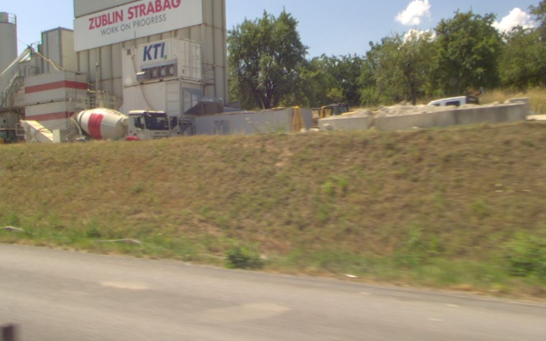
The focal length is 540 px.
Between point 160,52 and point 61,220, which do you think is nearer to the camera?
point 61,220

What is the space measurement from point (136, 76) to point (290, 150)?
2938 centimetres

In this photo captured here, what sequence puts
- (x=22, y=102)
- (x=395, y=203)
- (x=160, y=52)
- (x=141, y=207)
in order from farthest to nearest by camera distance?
(x=22, y=102) → (x=160, y=52) → (x=141, y=207) → (x=395, y=203)

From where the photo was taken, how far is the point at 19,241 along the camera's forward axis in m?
12.3

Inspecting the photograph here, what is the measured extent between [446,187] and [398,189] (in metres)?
1.04

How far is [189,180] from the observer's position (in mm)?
15229

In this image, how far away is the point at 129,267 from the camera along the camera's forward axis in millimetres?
8582

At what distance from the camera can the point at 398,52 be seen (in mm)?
48111

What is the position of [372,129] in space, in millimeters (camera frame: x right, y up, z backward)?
(3095, 1235, -17187)

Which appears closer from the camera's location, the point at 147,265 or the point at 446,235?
the point at 147,265

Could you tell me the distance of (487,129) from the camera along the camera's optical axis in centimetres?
1323

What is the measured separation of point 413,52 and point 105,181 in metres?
35.5

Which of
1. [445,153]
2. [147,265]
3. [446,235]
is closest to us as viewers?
[147,265]

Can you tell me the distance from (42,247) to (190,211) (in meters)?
3.75

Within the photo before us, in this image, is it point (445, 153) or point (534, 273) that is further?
point (445, 153)

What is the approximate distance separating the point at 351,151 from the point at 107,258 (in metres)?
7.25

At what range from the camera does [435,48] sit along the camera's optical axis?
1904 inches

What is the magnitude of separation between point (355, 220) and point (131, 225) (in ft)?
18.9

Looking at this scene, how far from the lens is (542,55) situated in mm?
51094

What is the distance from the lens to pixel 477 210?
36.0 ft

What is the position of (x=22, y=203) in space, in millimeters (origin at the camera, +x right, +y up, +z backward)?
(-8037, -1041, -17133)

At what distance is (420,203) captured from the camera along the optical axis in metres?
11.7

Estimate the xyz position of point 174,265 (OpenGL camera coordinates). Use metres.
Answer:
(-1.61, -1.48, -8.80)
